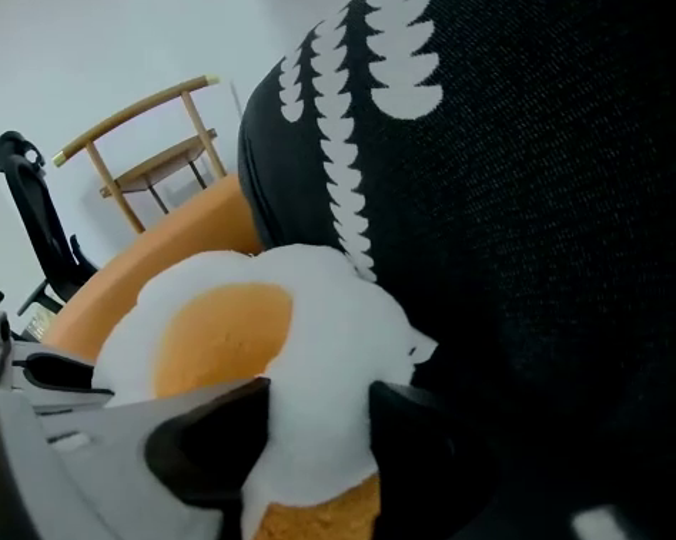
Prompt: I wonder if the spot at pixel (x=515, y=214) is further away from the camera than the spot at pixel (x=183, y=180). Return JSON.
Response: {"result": false}

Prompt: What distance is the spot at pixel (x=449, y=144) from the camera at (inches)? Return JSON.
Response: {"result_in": 3.5}

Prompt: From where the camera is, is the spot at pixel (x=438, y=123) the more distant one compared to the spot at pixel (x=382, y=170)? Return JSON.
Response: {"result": false}

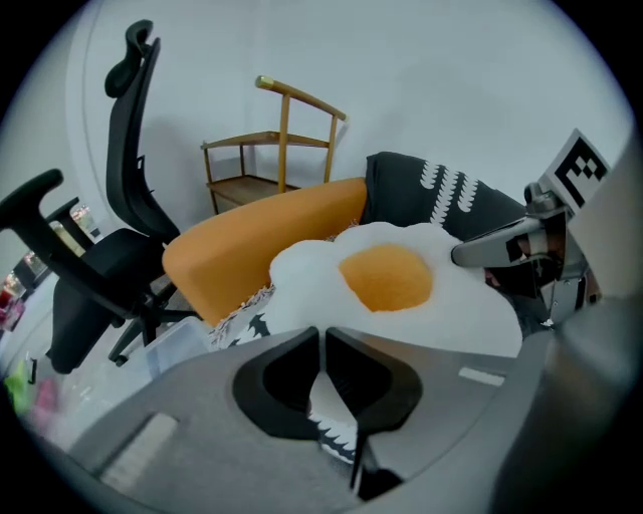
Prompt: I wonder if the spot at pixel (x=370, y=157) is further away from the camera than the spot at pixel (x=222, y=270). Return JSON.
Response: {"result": true}

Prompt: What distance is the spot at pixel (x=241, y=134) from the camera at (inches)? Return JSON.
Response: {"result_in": 28.6}

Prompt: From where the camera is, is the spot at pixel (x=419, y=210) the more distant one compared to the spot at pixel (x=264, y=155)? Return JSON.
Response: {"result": false}

